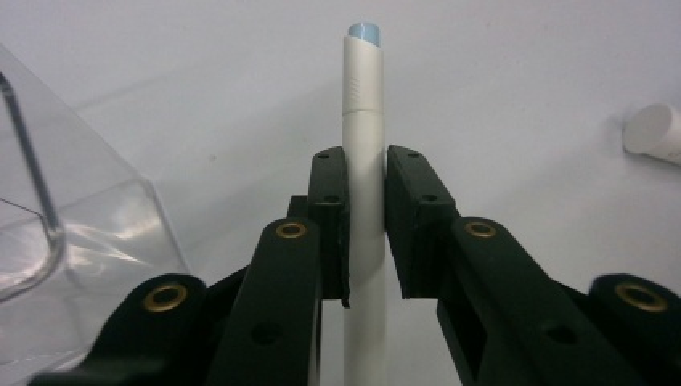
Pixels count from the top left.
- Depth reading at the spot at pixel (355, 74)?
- 9.3 cm
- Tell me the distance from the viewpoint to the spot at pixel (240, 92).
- 17.7 cm
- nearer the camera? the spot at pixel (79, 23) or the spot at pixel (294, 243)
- the spot at pixel (294, 243)
